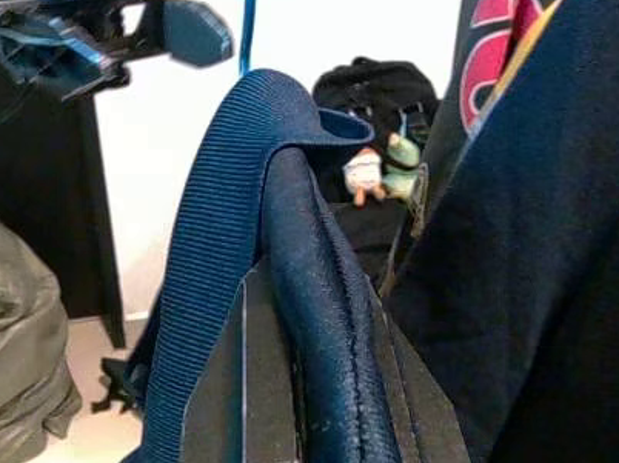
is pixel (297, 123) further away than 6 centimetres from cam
Yes
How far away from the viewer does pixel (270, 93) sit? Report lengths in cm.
12.7 centimetres
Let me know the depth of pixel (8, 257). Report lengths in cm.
101.5 centimetres
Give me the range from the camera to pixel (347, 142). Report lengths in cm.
12.7 centimetres
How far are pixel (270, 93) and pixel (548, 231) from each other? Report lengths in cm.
12.4 centimetres
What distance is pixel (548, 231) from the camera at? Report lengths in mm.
212 millimetres
